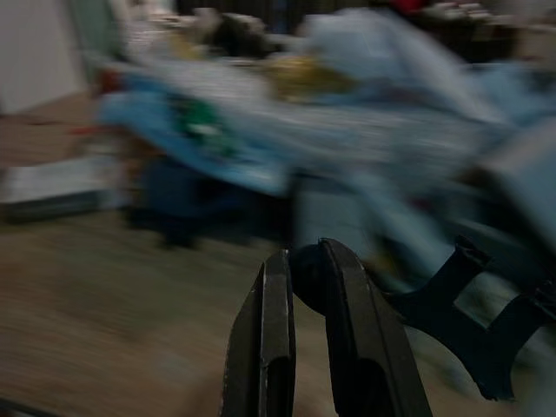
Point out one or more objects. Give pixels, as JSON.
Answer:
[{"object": "blue sheet", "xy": [248, 170]}]

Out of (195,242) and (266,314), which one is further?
(195,242)

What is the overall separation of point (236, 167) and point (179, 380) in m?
0.137

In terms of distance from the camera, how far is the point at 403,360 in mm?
68

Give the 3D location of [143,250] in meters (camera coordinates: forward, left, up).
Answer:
(0.280, 0.105, -0.036)

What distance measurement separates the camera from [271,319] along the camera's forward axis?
7.4 cm

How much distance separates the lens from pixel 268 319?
0.074 metres

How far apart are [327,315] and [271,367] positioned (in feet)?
0.084

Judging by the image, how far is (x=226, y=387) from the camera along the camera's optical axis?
65 mm

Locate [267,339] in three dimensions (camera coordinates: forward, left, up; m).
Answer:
(0.069, 0.002, -0.026)

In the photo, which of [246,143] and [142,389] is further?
[246,143]

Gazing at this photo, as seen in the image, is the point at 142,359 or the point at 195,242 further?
the point at 195,242

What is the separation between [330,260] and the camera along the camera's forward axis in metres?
0.093

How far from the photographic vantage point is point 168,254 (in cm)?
27.7

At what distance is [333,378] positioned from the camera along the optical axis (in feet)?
0.254

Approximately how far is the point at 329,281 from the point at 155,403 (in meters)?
0.140

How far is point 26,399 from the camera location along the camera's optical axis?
0.582 ft
